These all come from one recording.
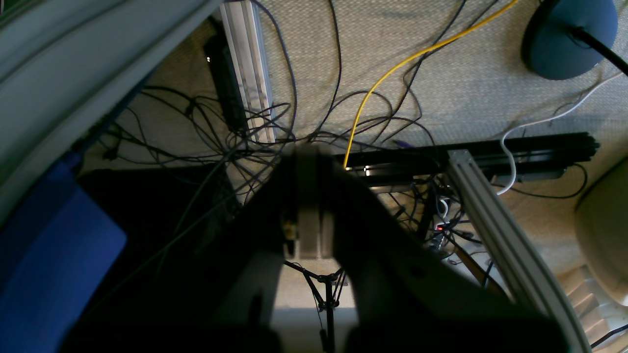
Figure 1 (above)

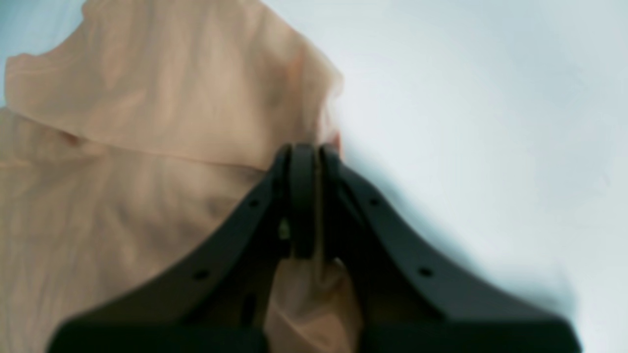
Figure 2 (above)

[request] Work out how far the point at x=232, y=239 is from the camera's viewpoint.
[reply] roughly 6.9 cm
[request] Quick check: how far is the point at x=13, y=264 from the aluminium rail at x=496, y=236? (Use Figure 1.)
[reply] roughly 72.6 cm
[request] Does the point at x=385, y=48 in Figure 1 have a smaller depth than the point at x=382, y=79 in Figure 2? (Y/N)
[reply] N
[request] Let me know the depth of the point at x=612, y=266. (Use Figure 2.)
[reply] roughly 8.5 cm
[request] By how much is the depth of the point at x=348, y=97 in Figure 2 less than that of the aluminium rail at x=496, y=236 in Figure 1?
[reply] 47.9 cm
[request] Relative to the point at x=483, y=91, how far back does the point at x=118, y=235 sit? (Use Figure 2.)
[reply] roughly 3.8 cm
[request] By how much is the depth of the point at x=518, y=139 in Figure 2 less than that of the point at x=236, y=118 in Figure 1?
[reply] 57.1 cm
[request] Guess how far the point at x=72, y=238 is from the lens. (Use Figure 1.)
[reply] roughly 11.6 cm
